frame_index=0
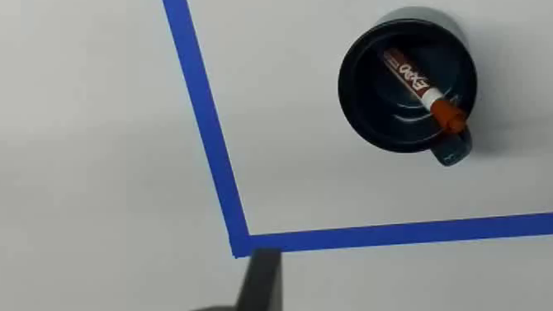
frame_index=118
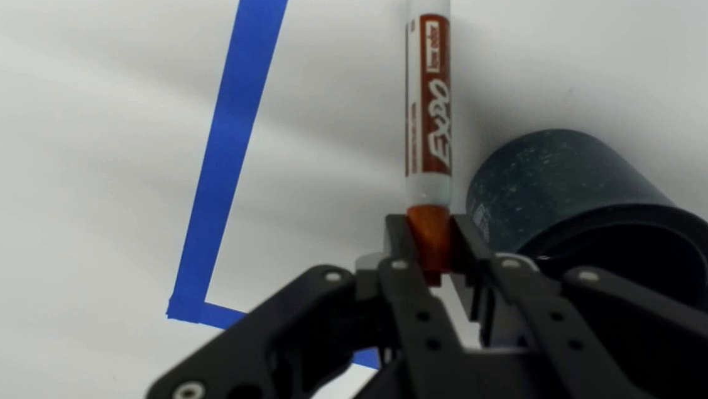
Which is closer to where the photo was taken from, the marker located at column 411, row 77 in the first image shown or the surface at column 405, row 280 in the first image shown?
the marker located at column 411, row 77 in the first image shown
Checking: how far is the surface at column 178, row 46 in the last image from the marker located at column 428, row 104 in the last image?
14.7 cm
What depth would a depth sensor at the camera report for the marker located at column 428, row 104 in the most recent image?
17.9 cm
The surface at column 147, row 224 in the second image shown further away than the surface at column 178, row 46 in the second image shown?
yes
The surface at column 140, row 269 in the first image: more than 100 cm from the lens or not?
no
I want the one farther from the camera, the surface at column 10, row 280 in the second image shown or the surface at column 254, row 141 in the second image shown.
the surface at column 10, row 280 in the second image shown
